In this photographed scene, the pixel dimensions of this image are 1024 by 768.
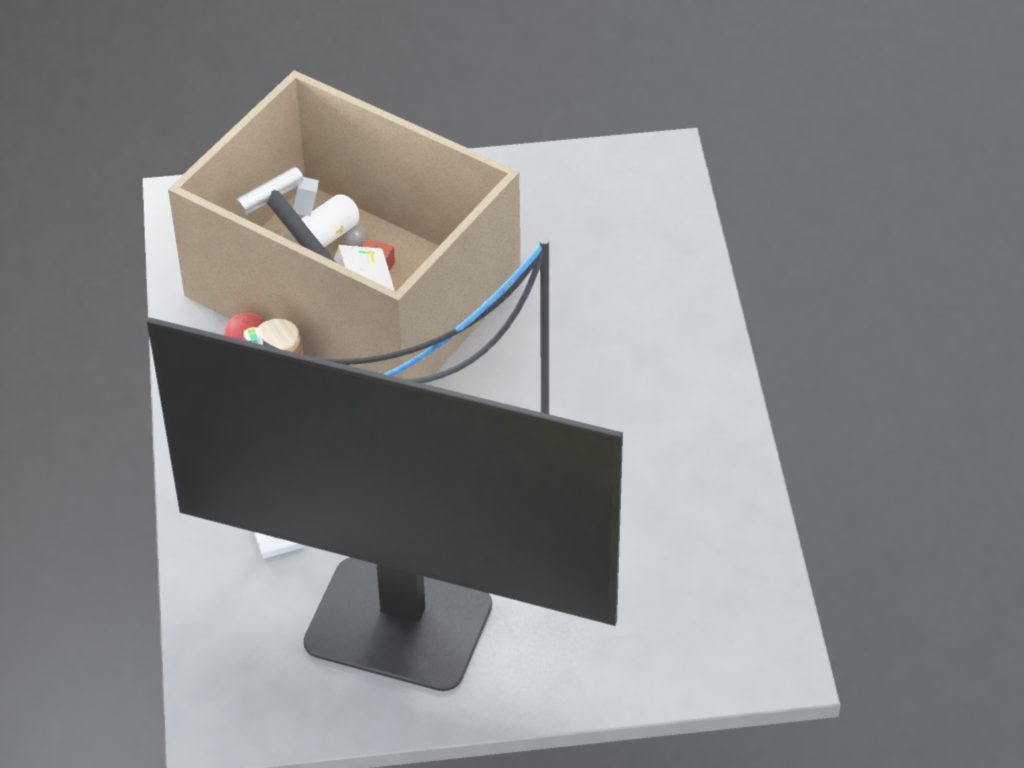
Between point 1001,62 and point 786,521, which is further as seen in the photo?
point 1001,62

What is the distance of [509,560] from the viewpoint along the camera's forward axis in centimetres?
324.6

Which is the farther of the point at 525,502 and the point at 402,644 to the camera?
the point at 402,644

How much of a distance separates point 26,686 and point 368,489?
4.395 ft

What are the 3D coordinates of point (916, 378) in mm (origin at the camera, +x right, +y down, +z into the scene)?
(746, -10, 4785)

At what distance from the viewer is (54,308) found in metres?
4.928

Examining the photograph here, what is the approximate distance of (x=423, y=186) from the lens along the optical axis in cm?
382.7

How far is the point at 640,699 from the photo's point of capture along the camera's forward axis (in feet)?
11.009

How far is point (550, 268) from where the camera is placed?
387.2cm

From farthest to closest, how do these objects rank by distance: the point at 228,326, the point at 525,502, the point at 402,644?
the point at 228,326, the point at 402,644, the point at 525,502

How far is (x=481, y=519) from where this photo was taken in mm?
3202

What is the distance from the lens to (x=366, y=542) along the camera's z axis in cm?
331.8

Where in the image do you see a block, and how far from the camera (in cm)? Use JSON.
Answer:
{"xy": [305, 196], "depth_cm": 377.8}

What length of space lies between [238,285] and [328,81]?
1.679 m

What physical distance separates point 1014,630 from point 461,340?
122.3 cm

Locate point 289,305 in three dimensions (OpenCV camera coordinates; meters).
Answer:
(-0.317, -0.112, 3.695)

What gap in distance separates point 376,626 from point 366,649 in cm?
3.9

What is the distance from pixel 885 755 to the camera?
13.910 ft
